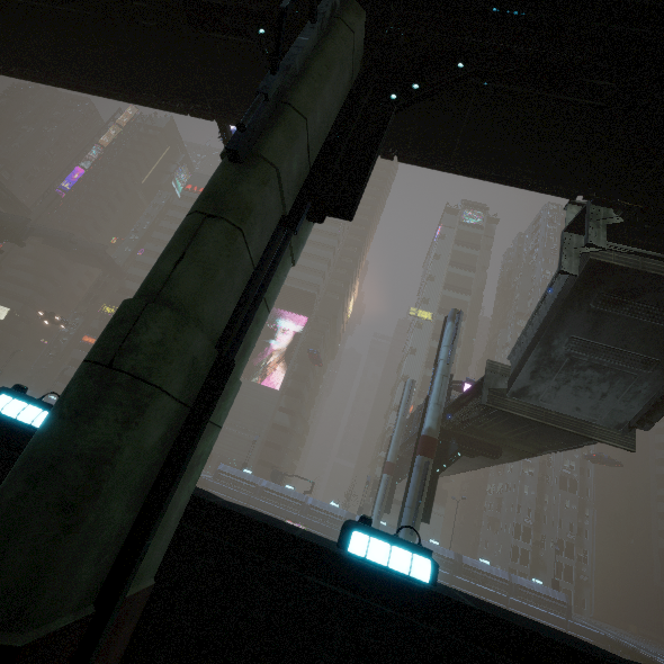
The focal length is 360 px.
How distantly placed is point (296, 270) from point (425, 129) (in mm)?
58545

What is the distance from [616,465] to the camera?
45.9 meters

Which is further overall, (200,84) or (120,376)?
(200,84)

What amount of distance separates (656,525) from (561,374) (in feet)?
246

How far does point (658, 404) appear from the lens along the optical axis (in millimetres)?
12993

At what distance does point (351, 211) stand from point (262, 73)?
6.38m

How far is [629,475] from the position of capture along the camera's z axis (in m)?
68.0

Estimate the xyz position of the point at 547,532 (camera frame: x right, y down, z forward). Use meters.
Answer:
(32.39, 30.22, 55.02)

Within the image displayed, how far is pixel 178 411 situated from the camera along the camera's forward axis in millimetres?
3445

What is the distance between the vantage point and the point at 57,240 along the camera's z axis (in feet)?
178

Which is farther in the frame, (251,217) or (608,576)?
(608,576)

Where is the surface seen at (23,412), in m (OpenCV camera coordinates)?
(-4.77, 1.24, 5.47)

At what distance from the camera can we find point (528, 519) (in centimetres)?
5410

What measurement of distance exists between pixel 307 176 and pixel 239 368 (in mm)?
2895

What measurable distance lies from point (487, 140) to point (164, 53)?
846cm

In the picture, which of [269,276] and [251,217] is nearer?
[251,217]

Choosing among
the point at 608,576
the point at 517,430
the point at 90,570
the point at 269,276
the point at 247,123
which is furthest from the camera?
the point at 608,576

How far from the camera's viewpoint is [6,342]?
66484 millimetres

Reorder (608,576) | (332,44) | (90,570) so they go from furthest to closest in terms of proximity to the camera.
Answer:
1. (608,576)
2. (332,44)
3. (90,570)

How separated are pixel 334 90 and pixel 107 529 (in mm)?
5838

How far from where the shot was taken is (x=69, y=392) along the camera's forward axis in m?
2.89

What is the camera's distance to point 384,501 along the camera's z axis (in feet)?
100

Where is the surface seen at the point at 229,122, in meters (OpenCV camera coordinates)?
(-3.02, -6.14, 10.43)
